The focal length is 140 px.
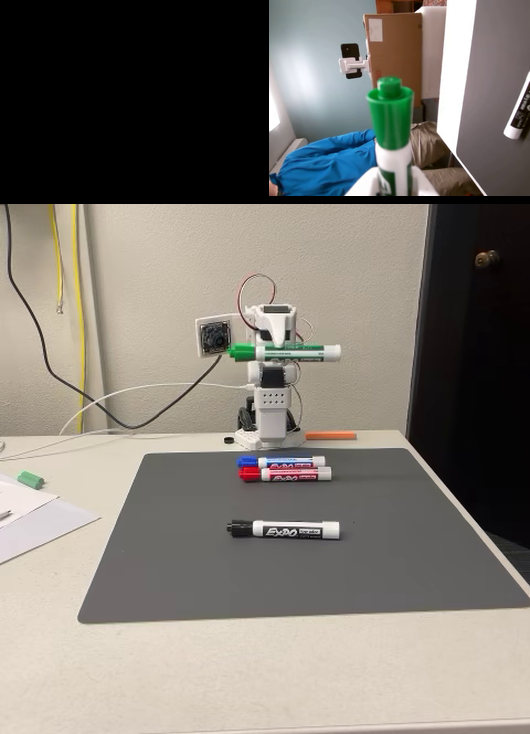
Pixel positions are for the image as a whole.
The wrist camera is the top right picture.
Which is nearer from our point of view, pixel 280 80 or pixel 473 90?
pixel 473 90

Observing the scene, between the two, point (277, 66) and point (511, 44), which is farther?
point (277, 66)

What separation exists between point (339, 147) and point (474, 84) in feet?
2.24

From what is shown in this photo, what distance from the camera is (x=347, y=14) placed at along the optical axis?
1.69 metres

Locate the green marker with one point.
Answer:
[390, 122]

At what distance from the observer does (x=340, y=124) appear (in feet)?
6.82

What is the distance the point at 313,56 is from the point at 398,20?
5.326 ft

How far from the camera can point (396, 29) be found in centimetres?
54.2

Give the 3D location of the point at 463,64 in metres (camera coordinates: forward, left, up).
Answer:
(0.292, -0.133, 0.073)

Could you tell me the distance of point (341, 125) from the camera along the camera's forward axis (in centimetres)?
208.8

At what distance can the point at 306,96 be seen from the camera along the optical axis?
187.4cm

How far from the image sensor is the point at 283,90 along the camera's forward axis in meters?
1.80

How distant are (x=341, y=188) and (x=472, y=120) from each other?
505 mm

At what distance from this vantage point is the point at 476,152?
0.910ft

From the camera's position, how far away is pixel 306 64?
1.77 metres

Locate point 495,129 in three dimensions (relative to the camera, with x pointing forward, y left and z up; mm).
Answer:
(228, -155, -48)

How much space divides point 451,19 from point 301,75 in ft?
6.56

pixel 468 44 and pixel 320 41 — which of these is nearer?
pixel 468 44
